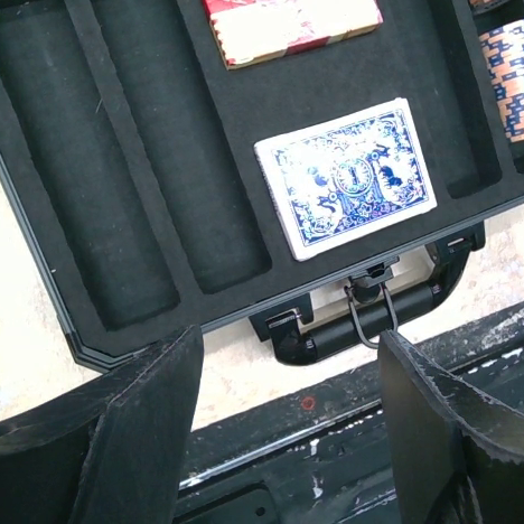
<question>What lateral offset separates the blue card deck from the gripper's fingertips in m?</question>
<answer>right by 0.022 m</answer>
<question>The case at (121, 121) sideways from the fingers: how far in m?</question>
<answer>left by 0.089 m</answer>
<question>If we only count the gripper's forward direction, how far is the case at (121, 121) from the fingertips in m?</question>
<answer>0.130 m</answer>
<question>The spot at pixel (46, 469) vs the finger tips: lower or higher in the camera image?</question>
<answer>lower</answer>
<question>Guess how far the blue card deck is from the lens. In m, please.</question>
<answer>0.266 m</answer>
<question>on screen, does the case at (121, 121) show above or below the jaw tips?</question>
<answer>above</answer>
